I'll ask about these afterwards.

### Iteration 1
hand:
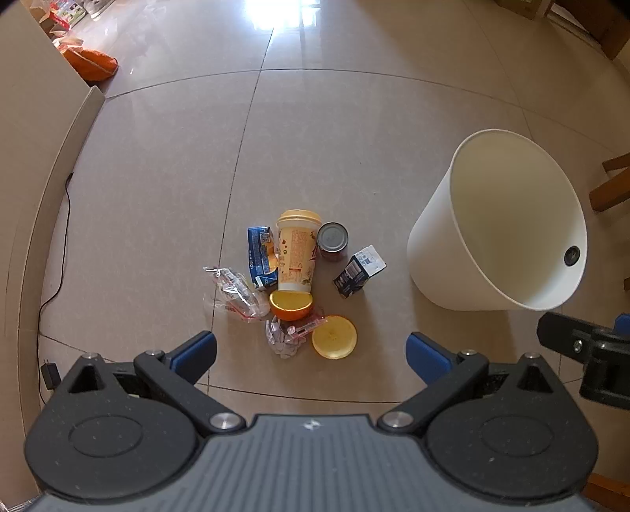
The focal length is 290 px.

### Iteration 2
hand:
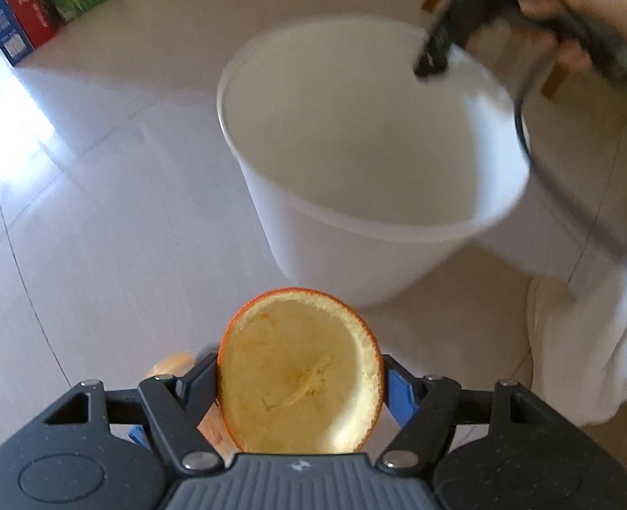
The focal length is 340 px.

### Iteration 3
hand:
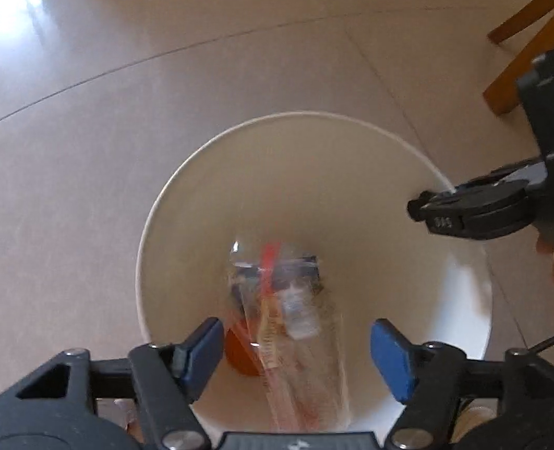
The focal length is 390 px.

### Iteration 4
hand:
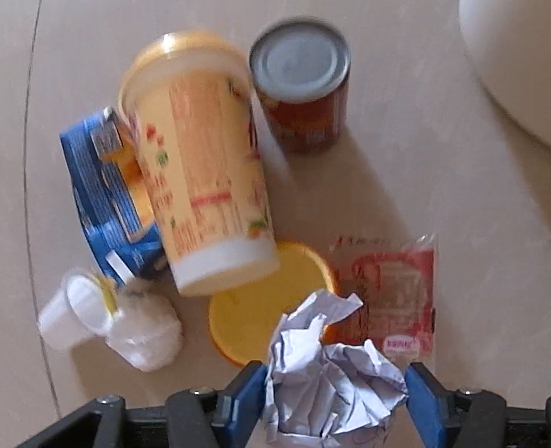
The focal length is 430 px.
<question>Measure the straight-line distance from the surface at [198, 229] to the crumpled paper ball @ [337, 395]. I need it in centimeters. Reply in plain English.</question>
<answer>~10.9 centimetres</answer>
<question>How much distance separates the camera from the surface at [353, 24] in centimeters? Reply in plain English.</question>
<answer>28.0 centimetres or so.</answer>
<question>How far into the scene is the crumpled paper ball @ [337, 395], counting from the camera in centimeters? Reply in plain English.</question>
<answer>Roughly 12.5 centimetres from the viewpoint.</answer>
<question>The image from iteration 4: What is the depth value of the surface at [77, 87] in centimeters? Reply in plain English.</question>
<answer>It's about 28.8 centimetres away.</answer>
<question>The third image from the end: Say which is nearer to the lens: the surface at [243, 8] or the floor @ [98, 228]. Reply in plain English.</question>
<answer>Looks like the floor @ [98, 228].</answer>
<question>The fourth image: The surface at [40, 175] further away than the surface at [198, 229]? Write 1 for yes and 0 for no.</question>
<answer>1</answer>
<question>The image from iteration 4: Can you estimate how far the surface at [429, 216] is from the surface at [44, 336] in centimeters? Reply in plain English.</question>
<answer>My estimate is 25.2 centimetres.</answer>
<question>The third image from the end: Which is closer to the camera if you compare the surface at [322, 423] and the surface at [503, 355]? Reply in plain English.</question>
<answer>The nearer one is the surface at [322, 423].</answer>
